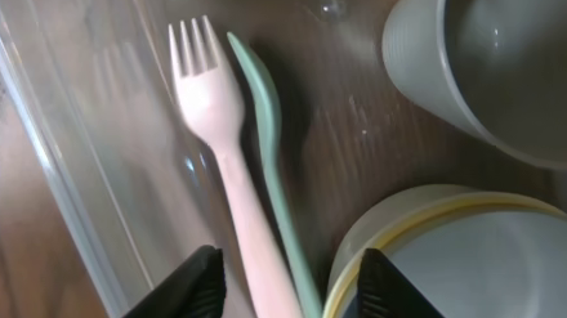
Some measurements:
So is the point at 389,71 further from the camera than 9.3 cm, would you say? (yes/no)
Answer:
Yes
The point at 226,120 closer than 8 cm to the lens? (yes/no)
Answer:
No
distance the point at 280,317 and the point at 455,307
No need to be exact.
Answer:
Estimated: 8 cm.
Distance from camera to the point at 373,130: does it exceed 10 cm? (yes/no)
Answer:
Yes
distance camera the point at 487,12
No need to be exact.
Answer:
Depth: 19 cm.
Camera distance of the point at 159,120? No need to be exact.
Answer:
I'd estimate 19 cm.
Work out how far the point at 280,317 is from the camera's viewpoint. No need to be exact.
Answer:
20 cm.
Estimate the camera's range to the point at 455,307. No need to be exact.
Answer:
I'd say 18 cm.
